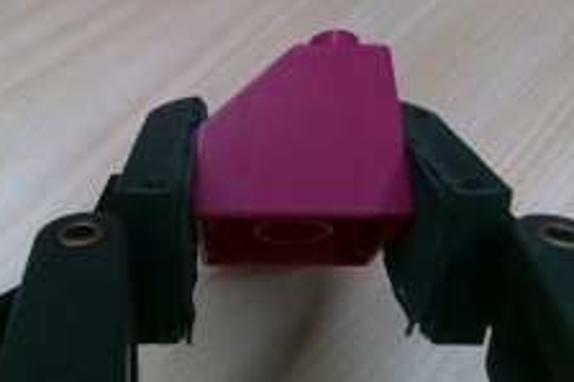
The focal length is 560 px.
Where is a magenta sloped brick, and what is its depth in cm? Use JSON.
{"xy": [301, 167], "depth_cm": 8.8}
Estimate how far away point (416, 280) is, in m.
0.082
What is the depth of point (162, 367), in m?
0.111
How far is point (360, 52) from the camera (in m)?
0.102
